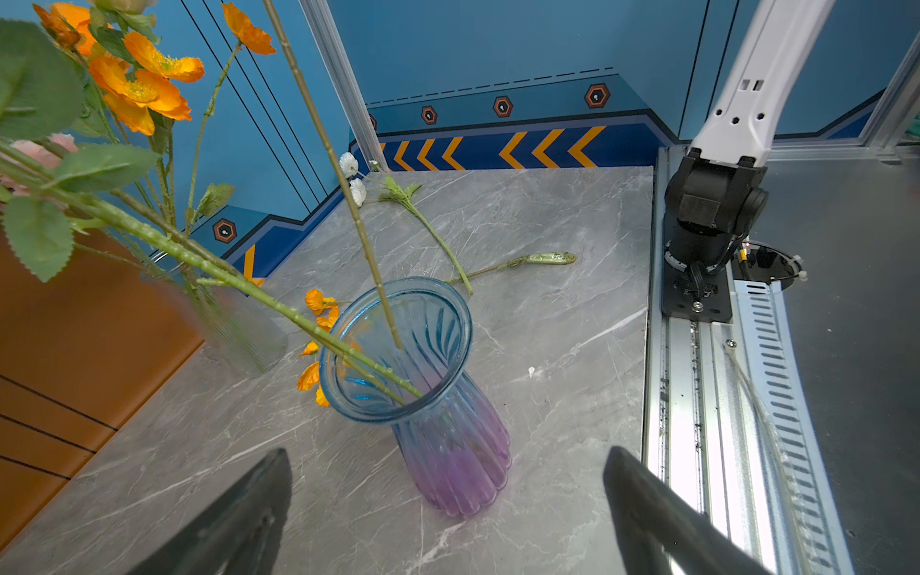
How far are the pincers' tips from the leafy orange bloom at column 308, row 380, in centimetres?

43.9 centimetres

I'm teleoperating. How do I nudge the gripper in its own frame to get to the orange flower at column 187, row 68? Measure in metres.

left: 0.237 metres, up: 0.119 metres and forward: 0.291 metres

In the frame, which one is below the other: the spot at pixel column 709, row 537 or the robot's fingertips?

the spot at pixel column 709, row 537

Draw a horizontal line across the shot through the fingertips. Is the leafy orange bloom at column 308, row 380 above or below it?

above

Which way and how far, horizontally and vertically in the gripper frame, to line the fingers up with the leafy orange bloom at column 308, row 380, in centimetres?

left: 20.1 centimetres and down: 24.5 centimetres

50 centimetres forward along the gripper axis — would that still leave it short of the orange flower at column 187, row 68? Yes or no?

no

